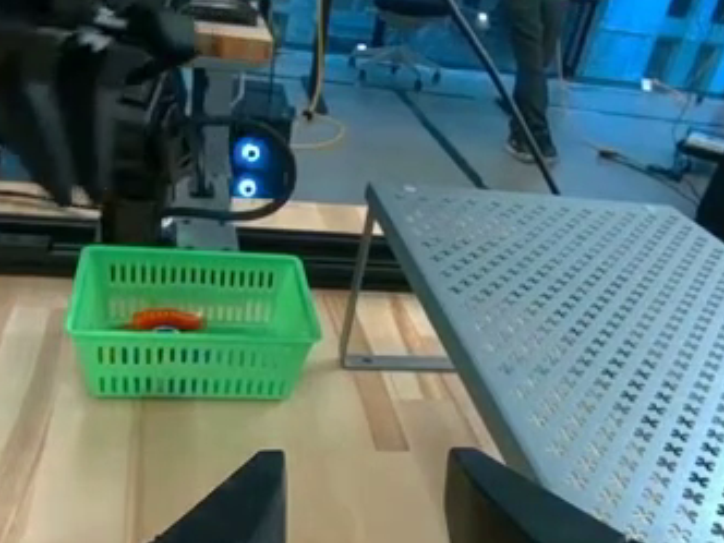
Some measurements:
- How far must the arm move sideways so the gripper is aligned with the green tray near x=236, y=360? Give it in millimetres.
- 58 millimetres to the left
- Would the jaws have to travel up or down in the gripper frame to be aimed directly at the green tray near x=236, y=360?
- down
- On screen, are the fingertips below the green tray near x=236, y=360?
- yes
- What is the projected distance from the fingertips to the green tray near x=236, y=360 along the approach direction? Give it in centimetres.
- 32.0 centimetres
